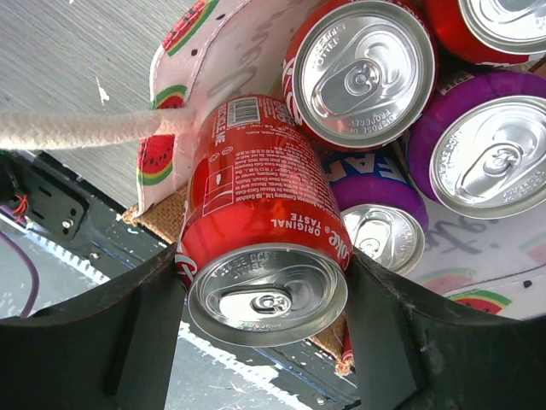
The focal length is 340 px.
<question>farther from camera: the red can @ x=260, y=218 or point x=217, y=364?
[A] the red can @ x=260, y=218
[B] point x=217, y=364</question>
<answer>[B]</answer>
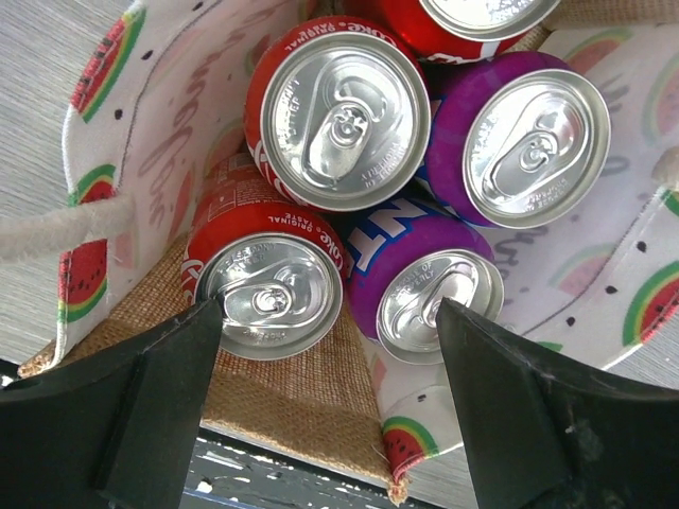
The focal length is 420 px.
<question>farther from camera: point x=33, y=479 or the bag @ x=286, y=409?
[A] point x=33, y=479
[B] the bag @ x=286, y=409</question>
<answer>[B]</answer>
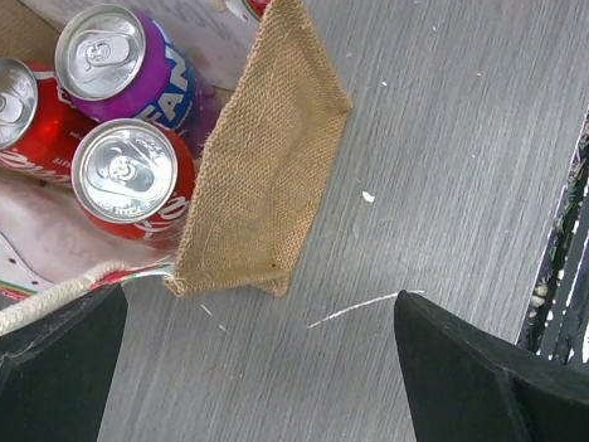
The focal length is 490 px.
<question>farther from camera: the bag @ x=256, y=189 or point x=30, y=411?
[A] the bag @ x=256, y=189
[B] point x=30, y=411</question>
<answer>[A]</answer>
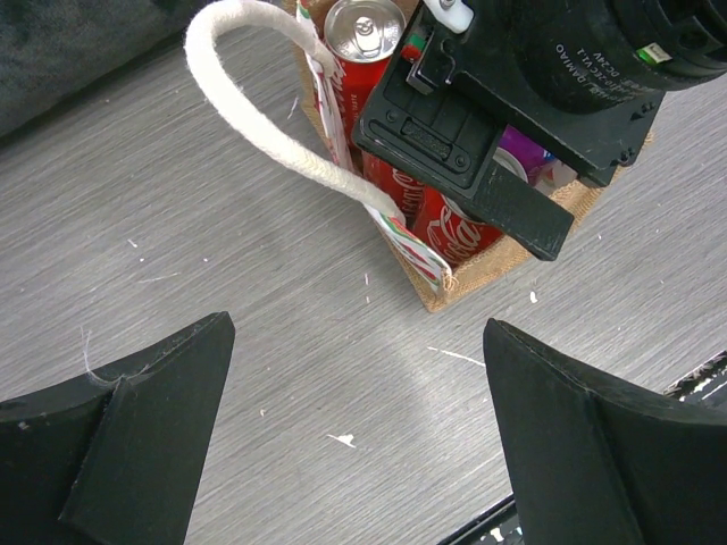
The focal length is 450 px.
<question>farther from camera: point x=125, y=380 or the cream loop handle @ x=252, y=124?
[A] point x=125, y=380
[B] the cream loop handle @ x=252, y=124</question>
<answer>[B]</answer>
